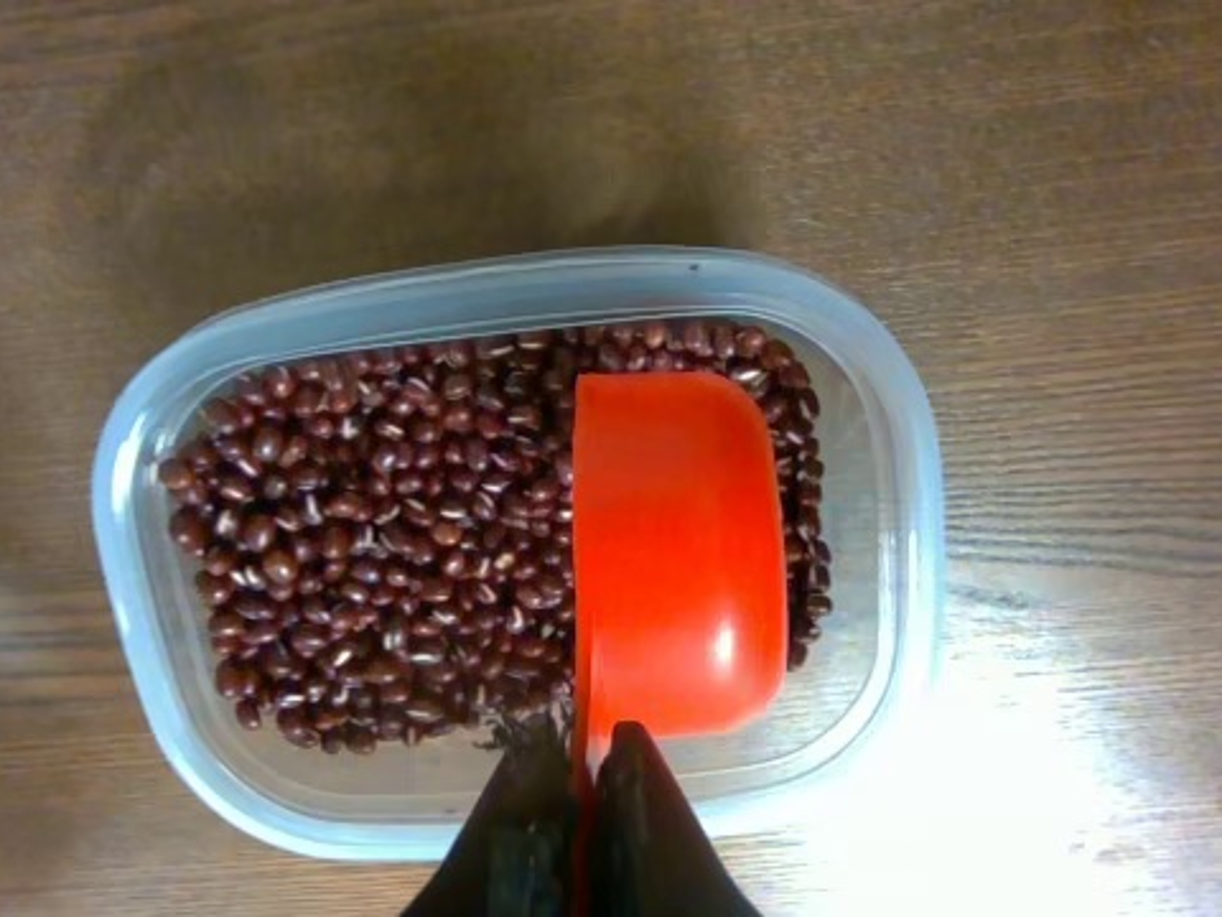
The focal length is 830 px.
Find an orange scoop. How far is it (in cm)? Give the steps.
Location: (681, 531)
Opposite edges: (576, 559), (782, 557)
Apparent span = sqrt((782 - 576)^2 + (559 - 557)^2) = 206 px
Real span ≈ 2.8 cm
Distance from the camera = focal length * real span / apparent span = 830 * 2.8 / 206 = 11.3 cm
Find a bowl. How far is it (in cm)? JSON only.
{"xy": [344, 806], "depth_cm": 18.1}
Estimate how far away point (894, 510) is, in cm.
15.7
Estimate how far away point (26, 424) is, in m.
0.229
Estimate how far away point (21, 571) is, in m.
0.241
